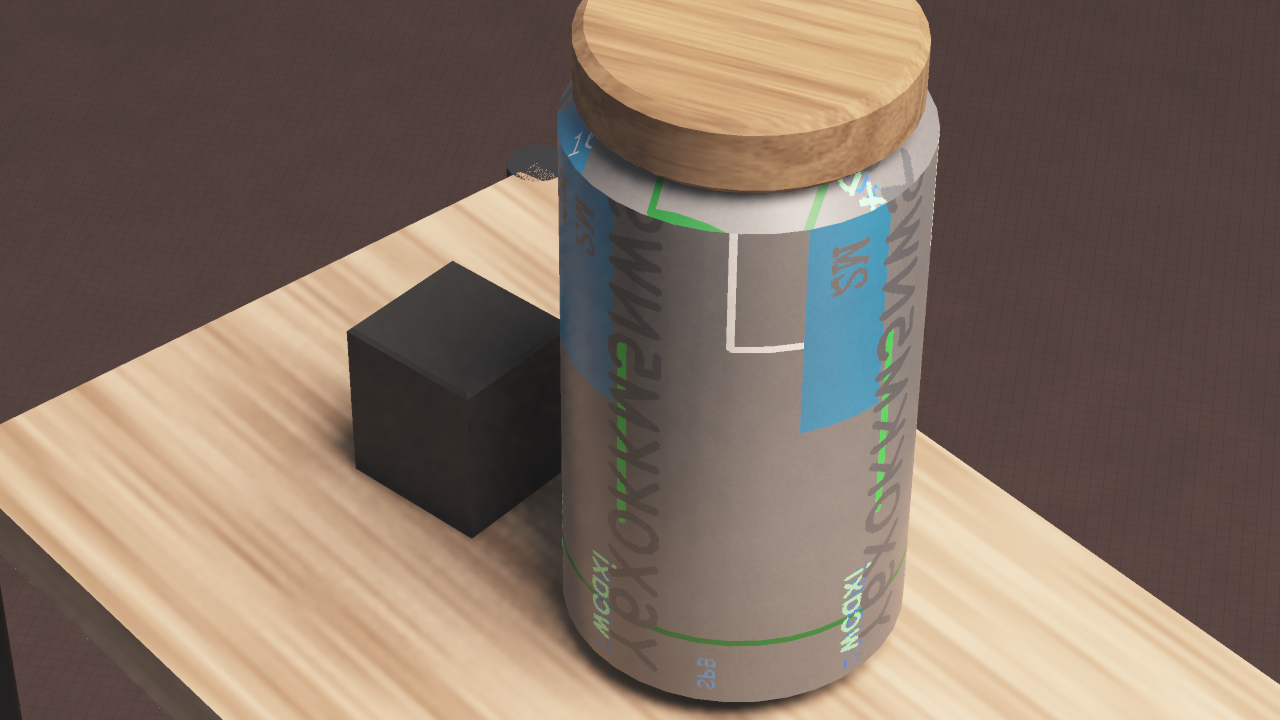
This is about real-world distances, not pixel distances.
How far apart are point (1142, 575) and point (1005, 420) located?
0.194 m

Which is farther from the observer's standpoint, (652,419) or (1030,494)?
(1030,494)

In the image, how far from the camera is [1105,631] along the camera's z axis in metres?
0.626

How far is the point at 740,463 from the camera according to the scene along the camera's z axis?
0.565 meters

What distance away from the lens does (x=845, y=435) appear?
568mm

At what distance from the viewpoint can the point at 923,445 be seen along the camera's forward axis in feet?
2.196

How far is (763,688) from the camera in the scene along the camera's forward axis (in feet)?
1.971

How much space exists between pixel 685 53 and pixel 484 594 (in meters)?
0.141

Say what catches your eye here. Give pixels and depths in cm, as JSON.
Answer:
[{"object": "block", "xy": [457, 397], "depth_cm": 62.4}]

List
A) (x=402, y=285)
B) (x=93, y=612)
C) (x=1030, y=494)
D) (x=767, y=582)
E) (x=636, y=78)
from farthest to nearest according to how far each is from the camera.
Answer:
(x=1030, y=494) → (x=402, y=285) → (x=93, y=612) → (x=767, y=582) → (x=636, y=78)

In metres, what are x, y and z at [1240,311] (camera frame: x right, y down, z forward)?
(0.482, -0.039, 2.587)

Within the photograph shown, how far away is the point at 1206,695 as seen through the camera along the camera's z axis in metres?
0.613

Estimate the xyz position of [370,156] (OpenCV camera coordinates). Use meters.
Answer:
(-0.230, -0.173, 2.746)

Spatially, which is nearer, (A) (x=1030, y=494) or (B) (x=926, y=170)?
(B) (x=926, y=170)

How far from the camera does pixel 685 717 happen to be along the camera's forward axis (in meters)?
0.608

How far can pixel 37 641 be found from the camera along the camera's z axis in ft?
7.497

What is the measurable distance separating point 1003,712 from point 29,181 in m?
2.196

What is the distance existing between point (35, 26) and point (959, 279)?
88.3cm
